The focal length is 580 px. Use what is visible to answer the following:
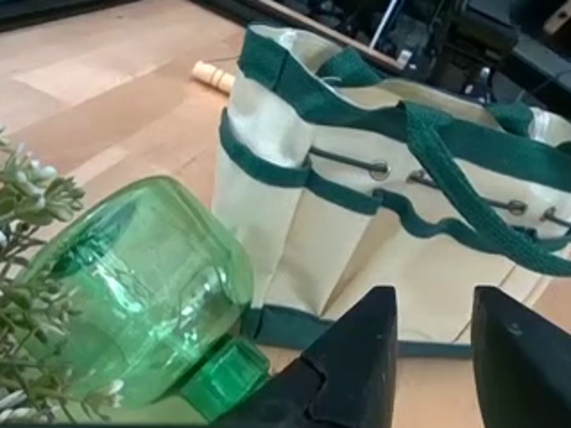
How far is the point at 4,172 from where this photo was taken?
195 mm

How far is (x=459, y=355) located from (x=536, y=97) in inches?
30.96

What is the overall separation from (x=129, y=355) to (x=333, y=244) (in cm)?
10.5

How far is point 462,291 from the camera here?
304 mm

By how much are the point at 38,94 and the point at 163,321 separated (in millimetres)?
297

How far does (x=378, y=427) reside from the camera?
0.236 feet

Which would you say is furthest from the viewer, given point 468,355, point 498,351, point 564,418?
point 468,355

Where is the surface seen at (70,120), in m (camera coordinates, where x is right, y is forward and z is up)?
(-0.150, 0.442, 0.067)

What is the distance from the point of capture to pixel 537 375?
68 millimetres

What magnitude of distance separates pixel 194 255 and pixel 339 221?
71 mm

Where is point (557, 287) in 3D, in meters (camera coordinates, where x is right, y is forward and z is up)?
(0.240, 0.481, -0.065)

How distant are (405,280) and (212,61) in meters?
0.40

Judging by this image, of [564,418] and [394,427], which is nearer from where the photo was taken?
[564,418]

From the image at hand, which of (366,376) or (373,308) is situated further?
(373,308)

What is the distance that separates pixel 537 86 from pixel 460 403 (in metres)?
0.81

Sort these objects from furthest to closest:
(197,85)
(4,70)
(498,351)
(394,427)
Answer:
(197,85) → (4,70) → (394,427) → (498,351)

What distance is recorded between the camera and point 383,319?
8.7cm

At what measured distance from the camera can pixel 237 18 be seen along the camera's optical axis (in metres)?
0.76

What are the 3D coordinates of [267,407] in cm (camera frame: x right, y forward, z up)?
(-0.2, 6.2, -2.0)

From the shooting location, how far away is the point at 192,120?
0.50 meters

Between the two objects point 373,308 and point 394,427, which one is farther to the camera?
point 394,427

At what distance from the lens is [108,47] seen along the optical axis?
1.842 ft

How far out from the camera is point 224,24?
0.74m
